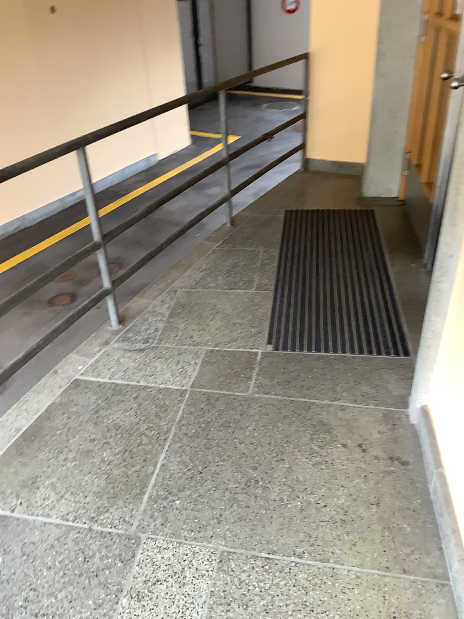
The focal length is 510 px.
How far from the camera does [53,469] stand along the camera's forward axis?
6.07 ft

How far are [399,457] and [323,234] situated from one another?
1.91m

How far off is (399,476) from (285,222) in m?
2.19

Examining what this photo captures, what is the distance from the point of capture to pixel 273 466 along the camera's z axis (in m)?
1.81

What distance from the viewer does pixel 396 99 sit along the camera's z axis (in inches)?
140

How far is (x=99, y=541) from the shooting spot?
1593 millimetres

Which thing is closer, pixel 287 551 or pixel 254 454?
pixel 287 551

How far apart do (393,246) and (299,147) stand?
1.68 metres

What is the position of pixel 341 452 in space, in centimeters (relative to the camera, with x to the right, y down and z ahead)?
(40, 54, 185)

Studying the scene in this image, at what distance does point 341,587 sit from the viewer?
56.7 inches

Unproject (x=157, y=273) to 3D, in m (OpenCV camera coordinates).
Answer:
(-0.44, -0.18, 3.05)

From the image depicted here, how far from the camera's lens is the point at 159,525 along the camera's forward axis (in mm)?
1635

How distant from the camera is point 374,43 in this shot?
353 cm

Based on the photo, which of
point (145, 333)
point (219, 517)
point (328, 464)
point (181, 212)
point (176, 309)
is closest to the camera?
point (219, 517)

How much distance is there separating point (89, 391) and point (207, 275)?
1.11 metres

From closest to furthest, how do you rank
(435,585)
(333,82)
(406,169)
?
(435,585)
(406,169)
(333,82)

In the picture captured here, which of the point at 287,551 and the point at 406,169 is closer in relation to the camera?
the point at 287,551

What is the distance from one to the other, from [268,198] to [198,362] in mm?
2040

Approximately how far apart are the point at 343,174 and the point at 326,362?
8.50 ft

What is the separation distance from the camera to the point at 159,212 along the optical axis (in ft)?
9.46

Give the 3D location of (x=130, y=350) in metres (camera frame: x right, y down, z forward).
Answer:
(-0.48, 0.23, 2.46)

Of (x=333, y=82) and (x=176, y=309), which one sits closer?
(x=176, y=309)

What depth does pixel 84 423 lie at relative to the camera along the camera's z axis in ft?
6.72
